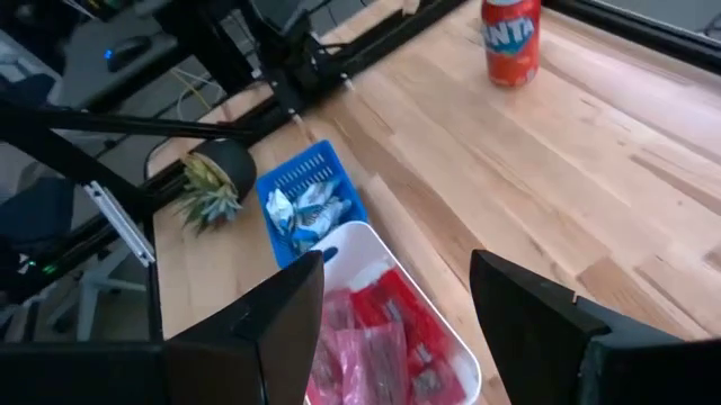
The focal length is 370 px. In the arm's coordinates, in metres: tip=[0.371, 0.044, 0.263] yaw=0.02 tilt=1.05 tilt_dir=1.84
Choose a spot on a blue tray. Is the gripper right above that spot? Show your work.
Blue tray: pixel (313, 167)
Going straight down, the gripper lands at: (504, 399)
Offset right in the image ~ -0.187 m
Offset up in the image ~ 0.289 m
Image right, in the arm's axes = (cos(yaw), sin(yaw)) = (cos(0.02), sin(0.02)) = (1.000, 0.020)
Image up, in the arm's axes = (-sin(yaw), cos(yaw)) = (-0.020, 1.000)
Move = offset right * image right + offset up * image up = -0.187 * (1.000, 0.020) + 0.289 * (-0.020, 1.000) = (-0.193, 0.285) m
New position = tip + move = (0.371, 0.044) + (-0.193, 0.285) = (0.178, 0.329) m
Distance to move = sqrt((-0.193)**2 + 0.285**2) = 0.344 m
Lined up (within 0.02 m)? 0.344 >= 0.02, so no
